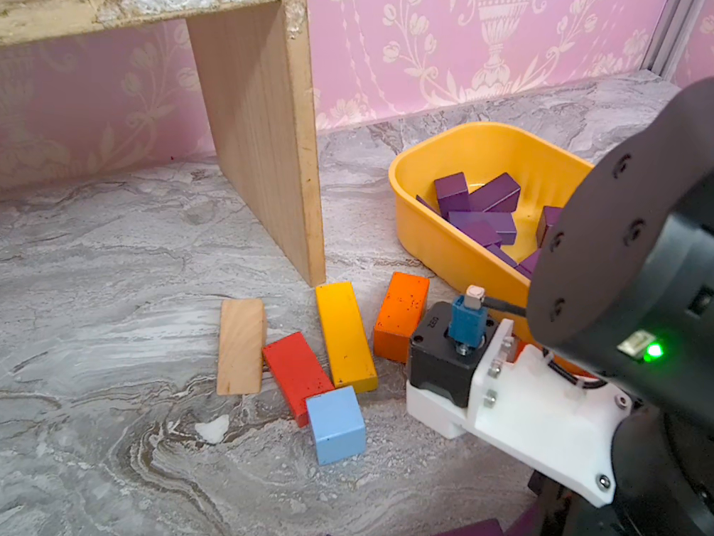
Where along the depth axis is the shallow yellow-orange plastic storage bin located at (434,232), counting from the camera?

37.3 centimeters

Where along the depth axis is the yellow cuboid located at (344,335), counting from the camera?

34.7 centimeters

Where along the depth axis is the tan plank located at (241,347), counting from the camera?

33.7 centimeters

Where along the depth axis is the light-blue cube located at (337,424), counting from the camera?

28.5 centimeters

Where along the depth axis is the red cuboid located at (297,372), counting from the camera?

32.5 centimeters

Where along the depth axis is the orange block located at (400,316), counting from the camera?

34.4 centimeters

